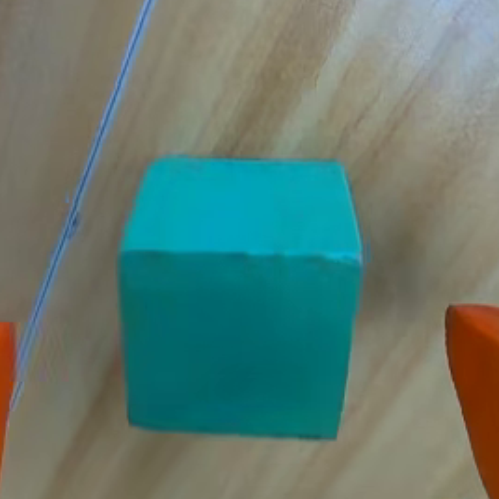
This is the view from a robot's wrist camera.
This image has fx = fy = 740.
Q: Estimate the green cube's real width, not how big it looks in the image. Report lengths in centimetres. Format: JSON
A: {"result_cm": 3.9}
